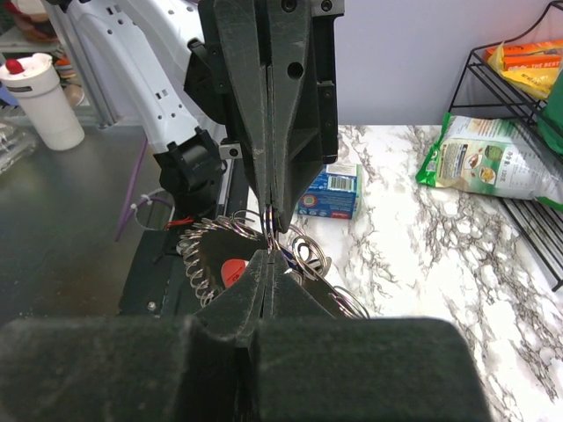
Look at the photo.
Q1. Tell me how far into the scene pixel [392, 230] sits, measured from the camera. Reply in plain English.
A1. It's roughly 0.56 m from the lens.

Q2. depth of pixel [473, 28] relative to pixel [160, 311], how much more
Reply in plain English.
A2. By about 0.17 m.

Q3. Work out how far pixel [431, 43] is from the camera's viewpoint. Reply in plain English.
A3. 0.65 m or so.

Q4. Range to pixel [380, 286]? Reply in plain English.
A4. Somewhere near 0.49 m.

Q5. Depth comparison between pixel [104, 409] and pixel [407, 212]: which is farther? Reply in plain English.
A5. Pixel [407, 212].

